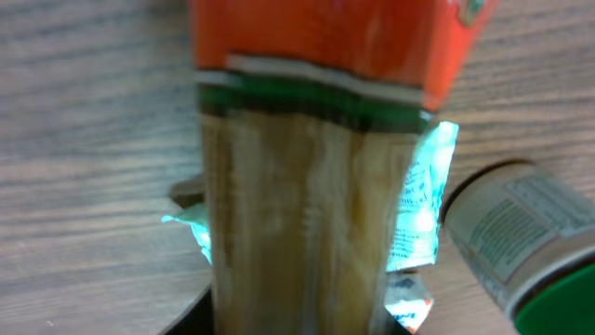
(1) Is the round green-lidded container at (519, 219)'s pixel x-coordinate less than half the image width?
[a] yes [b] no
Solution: [b]
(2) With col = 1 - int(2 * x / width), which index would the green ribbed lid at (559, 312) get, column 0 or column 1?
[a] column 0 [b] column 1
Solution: [a]
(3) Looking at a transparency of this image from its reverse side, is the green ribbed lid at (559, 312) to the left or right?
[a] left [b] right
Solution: [a]
